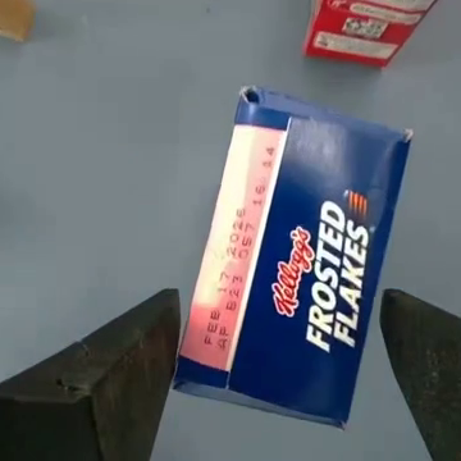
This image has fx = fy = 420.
1. Before approaching the red box at (361, 30), how far must I move horizontally and vertically to be lined up?
0.039 m right and 0.077 m up.
2. How far left or right of the fingertips is the blue box at (270, 352)?
0.004 m left.
3. How far does the camera sit from the red box at (361, 30)?
0.174 m.
